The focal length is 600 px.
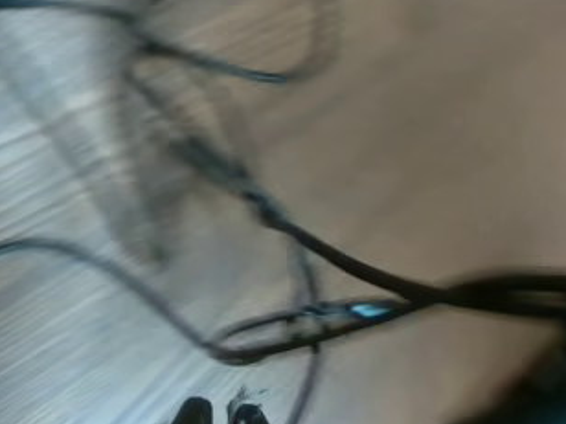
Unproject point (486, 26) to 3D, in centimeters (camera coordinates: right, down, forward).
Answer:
(15.8, -14.5, 48.3)

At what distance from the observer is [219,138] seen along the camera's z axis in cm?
37.5

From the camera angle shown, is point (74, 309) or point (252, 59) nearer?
point (74, 309)

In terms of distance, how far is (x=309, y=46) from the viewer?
40.4 centimetres

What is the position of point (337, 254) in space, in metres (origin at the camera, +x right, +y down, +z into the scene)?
(0.037, 0.030, 0.425)

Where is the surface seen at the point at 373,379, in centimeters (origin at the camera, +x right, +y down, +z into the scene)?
(6.6, 12.4, 44.8)

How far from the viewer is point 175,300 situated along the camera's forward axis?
14.41 inches

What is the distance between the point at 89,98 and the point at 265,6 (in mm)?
131

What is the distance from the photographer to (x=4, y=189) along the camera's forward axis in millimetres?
313

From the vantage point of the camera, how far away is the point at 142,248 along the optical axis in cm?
35.4

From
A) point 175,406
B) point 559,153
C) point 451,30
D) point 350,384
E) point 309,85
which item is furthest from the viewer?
point 559,153

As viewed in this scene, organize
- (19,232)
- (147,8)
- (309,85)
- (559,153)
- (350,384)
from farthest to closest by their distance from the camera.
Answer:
(559,153) → (350,384) → (309,85) → (147,8) → (19,232)

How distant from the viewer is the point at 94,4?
0.332 meters

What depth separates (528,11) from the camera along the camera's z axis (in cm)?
50.7

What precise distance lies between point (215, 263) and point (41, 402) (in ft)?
0.433

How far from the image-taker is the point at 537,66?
0.516 meters

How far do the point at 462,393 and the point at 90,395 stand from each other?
0.991 ft

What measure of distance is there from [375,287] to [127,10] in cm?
25.5

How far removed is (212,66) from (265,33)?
0.044 metres

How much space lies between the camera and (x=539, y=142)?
52.2 centimetres

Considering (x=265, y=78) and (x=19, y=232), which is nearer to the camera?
(x=19, y=232)

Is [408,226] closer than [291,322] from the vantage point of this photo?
No

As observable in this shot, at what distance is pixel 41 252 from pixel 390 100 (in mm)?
263
